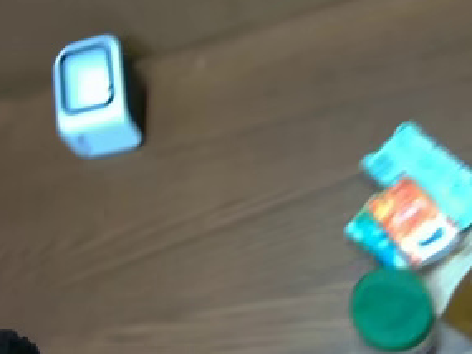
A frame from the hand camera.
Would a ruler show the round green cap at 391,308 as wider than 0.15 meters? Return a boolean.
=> false
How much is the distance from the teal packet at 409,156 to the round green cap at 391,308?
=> 0.173 meters
